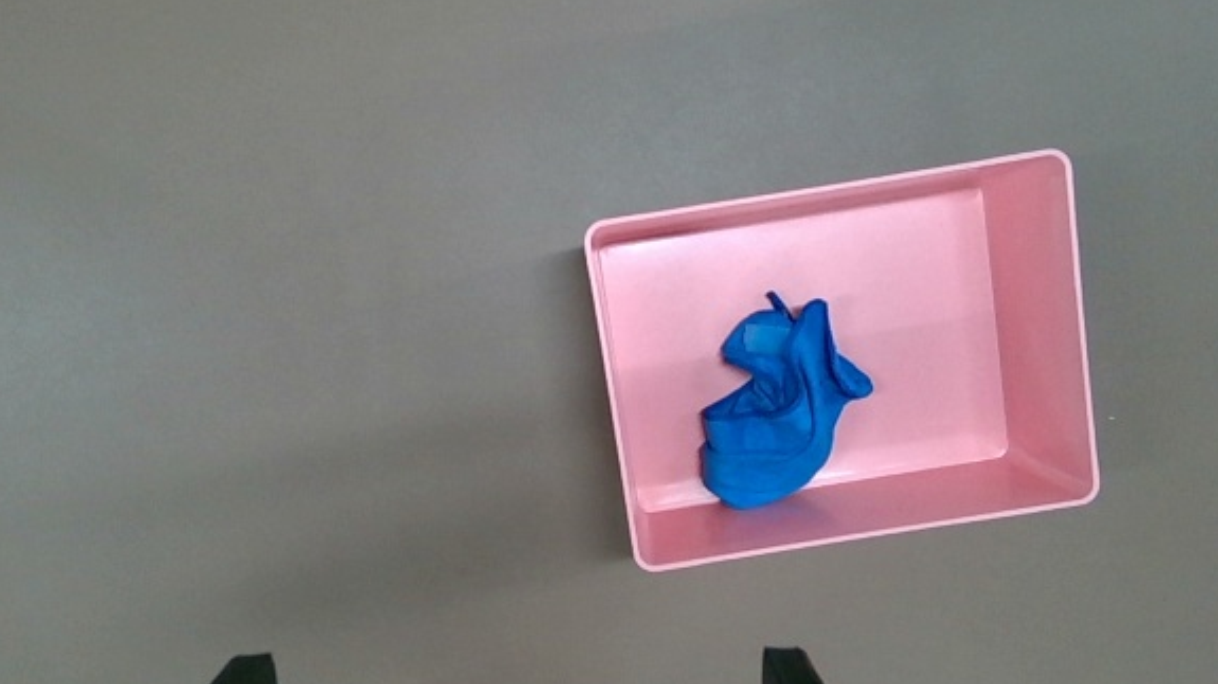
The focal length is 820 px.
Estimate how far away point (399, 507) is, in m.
0.656
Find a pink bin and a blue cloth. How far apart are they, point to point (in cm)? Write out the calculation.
Pink bin: pixel (846, 530), depth ≈ 57.0 cm
Blue cloth: pixel (778, 407), depth ≈ 61.6 cm
Offset in the image plane ≈ 9.1 cm
Depth offset = 61.6 − 57.0 = 4.6 cm
Straight-line distance = √(offset in the image plane² + depth offset²) = √(9.1² + 4.6²) = 10.2 cm
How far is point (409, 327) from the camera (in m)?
0.639
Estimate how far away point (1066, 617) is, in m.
0.661
